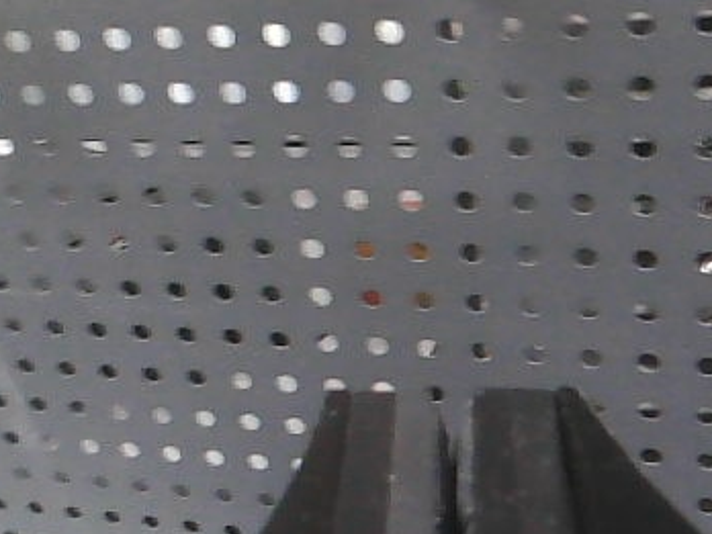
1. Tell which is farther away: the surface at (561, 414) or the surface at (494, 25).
The surface at (494, 25).
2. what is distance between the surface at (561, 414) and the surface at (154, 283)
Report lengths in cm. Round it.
Approximately 25 cm.
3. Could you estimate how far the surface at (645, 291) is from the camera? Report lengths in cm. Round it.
Approximately 28 cm.
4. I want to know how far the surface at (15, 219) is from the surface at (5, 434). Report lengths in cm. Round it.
Approximately 10 cm.
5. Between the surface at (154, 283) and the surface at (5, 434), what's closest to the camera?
The surface at (154, 283).
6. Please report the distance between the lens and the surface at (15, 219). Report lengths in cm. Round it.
Approximately 34 cm.
